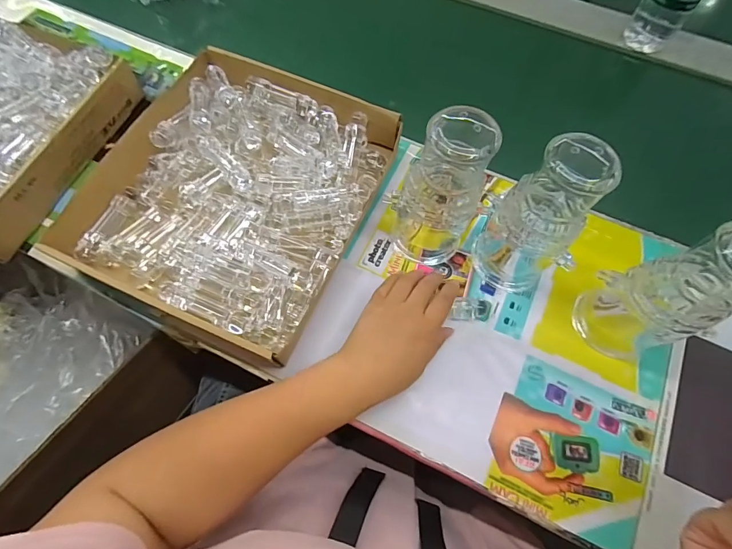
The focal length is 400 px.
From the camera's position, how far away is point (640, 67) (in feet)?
1.989

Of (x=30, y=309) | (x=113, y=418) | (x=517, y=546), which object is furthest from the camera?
(x=30, y=309)

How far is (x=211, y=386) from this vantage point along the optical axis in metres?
0.538

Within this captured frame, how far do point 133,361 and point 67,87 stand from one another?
0.342m

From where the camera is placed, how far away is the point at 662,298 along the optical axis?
30.9cm

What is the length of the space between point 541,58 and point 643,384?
601mm

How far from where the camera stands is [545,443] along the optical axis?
14.61 inches

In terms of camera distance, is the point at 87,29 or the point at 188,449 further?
the point at 87,29

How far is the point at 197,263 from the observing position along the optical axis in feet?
1.260

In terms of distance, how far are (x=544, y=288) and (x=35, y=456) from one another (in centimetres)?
60.4

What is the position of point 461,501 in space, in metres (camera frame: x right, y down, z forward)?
(0.118, 0.281, 0.490)

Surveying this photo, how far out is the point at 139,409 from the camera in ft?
1.811

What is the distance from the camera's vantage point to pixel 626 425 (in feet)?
1.235

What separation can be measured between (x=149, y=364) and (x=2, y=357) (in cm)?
24.3

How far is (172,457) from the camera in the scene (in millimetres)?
291

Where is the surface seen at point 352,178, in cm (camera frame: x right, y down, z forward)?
(-1.5, -11.0, 45.5)

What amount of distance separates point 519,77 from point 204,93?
0.584m

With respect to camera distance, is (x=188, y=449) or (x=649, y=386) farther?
(x=649, y=386)

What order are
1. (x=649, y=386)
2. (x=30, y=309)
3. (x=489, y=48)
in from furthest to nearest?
(x=489, y=48) > (x=30, y=309) > (x=649, y=386)

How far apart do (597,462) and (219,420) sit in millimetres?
342

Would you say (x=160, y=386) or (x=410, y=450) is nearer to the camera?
(x=410, y=450)

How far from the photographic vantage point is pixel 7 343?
1.887ft

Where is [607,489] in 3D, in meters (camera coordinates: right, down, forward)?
(0.219, 0.195, 0.358)
